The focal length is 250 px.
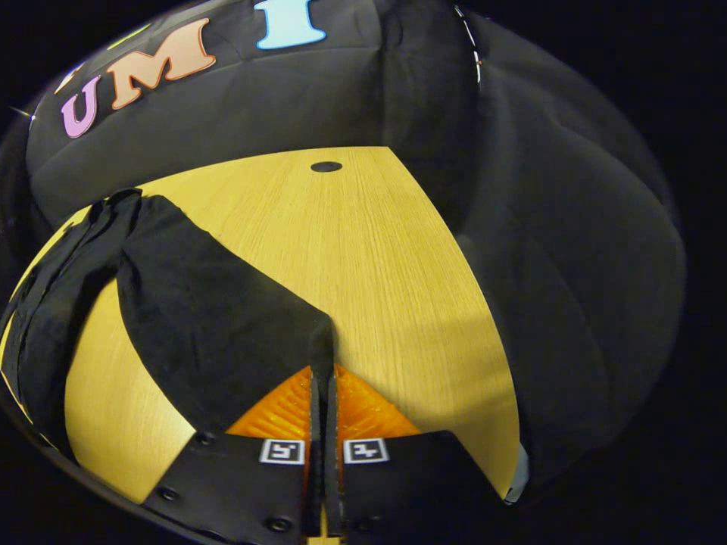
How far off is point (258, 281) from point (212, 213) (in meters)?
0.209

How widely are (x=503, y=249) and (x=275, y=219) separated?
0.637m

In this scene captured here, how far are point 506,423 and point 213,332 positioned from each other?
0.250 meters

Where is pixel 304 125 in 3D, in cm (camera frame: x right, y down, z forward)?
(-12.1, -41.1, 49.8)

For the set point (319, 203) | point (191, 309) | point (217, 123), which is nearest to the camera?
point (191, 309)

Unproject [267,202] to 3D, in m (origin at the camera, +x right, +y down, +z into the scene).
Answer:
(-0.138, -0.123, 0.342)

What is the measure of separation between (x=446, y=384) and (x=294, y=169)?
463 millimetres

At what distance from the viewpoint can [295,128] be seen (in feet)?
1.647

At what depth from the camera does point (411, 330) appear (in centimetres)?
19.1

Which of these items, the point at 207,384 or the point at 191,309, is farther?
the point at 191,309

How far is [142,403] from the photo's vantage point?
0.113m

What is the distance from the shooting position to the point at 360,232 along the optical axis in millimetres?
283

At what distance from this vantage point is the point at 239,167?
1.547 feet

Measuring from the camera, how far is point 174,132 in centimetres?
42.5

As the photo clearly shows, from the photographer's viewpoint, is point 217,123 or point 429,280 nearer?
point 429,280

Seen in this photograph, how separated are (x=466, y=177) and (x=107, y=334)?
89.2 cm

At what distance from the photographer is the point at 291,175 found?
414 mm

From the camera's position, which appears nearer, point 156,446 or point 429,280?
point 156,446

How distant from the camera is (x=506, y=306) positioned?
68.9 cm

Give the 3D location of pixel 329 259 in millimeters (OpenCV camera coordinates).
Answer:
(-34, -16, 247)

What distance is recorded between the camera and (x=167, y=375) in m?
0.132

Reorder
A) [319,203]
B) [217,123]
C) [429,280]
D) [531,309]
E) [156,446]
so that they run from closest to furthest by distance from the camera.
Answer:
[156,446] < [429,280] < [319,203] < [217,123] < [531,309]

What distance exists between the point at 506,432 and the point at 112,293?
1.480 feet
